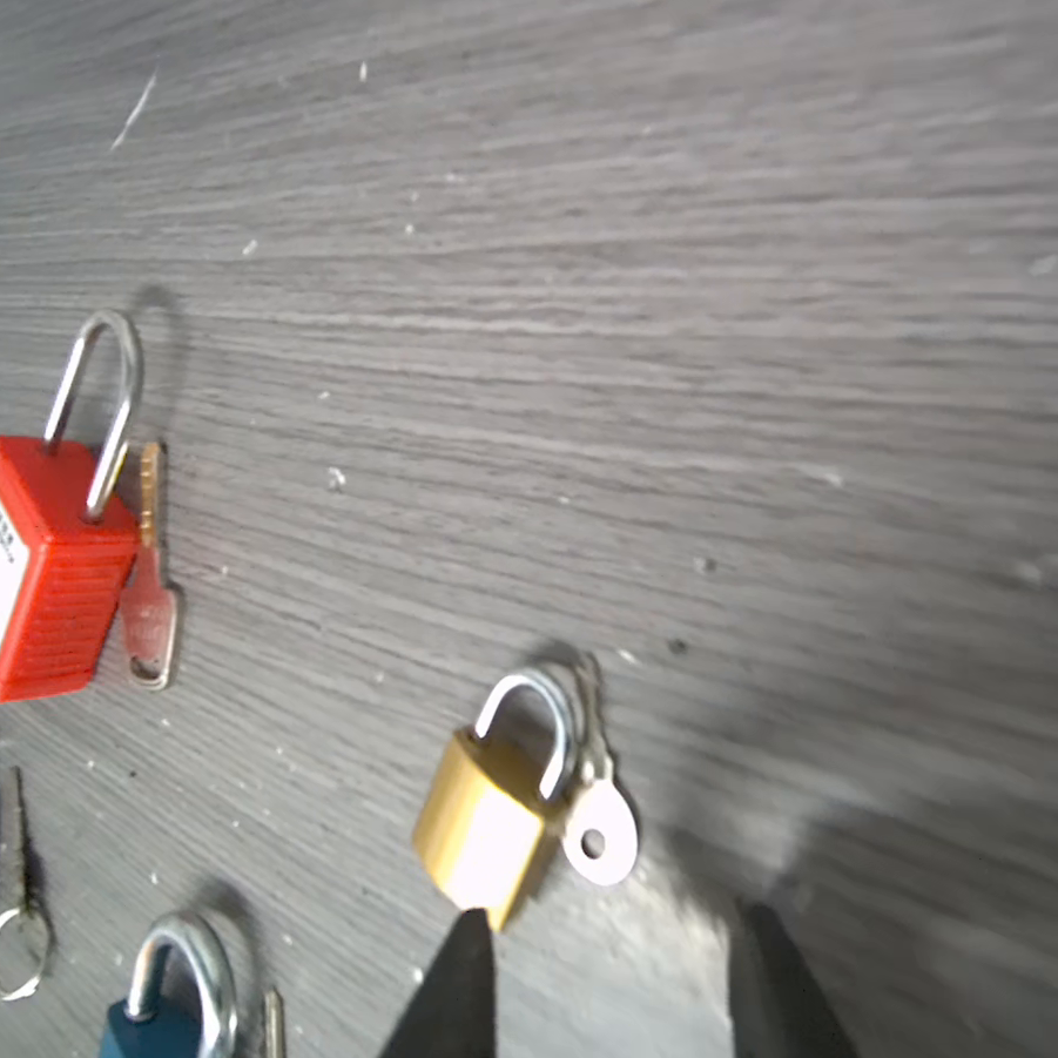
Q1. From the camera's view, which side of the brass padlock @ (492,814) faces away from the small shackle @ (115,324), right or left, so a sideways reach there won't hit the small shackle @ (115,324)?
A1. right

Q2. Suppose I rotate this shot 90° clockwise to make it portrait. Will the brass padlock @ (492,814) sit higher or lower in the frame than the small shackle @ (115,324)?
A2. lower

Q3. If each object's y is its pixel distance from the top edge of the image, which is nearer zero, the brass padlock @ (492,814) or the small shackle @ (115,324)?
A3. the small shackle

